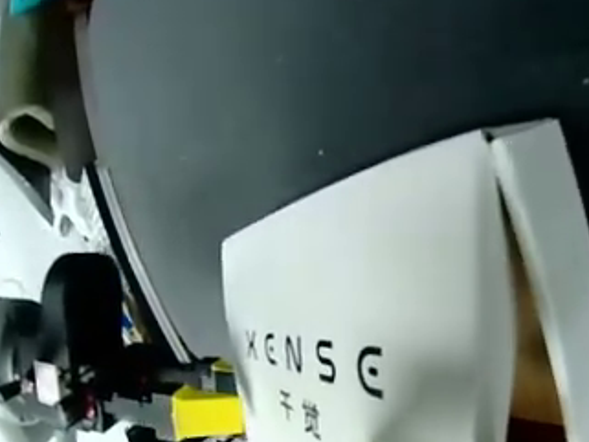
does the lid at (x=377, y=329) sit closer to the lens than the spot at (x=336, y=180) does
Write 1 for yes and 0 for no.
1
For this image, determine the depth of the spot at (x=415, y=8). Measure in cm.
about 13.1 centimetres
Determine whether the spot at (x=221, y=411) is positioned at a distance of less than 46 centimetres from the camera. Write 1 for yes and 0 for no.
1
